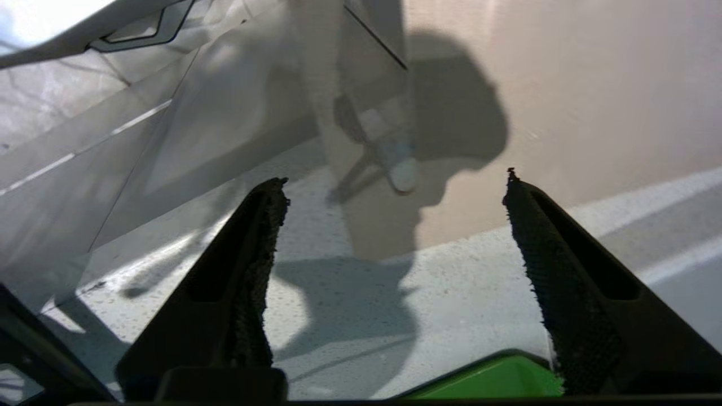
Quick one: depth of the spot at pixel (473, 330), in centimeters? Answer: 33.6 cm
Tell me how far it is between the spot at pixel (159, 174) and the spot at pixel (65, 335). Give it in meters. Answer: 0.166 m
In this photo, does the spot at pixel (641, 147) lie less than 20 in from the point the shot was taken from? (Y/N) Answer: Y
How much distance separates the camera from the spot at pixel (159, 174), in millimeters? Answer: 354 mm
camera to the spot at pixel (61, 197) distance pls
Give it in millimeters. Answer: 436 mm
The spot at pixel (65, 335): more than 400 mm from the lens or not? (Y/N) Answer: N
